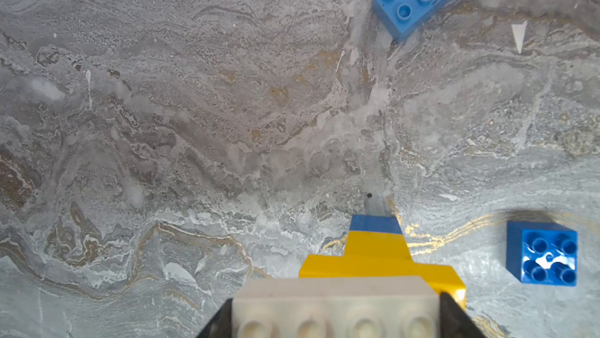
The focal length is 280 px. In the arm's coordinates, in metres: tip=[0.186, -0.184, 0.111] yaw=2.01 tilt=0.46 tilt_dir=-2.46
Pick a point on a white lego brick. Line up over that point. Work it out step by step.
White lego brick: pixel (334, 318)
Where the gripper would land: (337, 307)
Gap right in the image: about 0.002 m
Gap up in the image: about 0.007 m (measured in the arm's xy plane; from this camera angle, the point appears below the landing spot)
Image right, in the arm's axes = (cos(yaw), sin(yaw)) = (cos(2.01), sin(2.01)) = (-0.425, 0.905)
Image up, in the arm's axes = (-sin(yaw), cos(yaw)) = (-0.905, -0.425)
Move = gap right * image right + gap up * image up = 0.002 * (-0.425, 0.905) + 0.007 * (-0.905, -0.425) = (-0.007, -0.001) m
Goal = tip + move = (0.186, -0.184) + (-0.007, -0.001) = (0.179, -0.185) m
Distance to move = sqrt((-0.007)^2 + (-0.001)^2) = 0.007 m
Lined up before moving (within 0.02 m)? 0.007 < 0.02, so yes
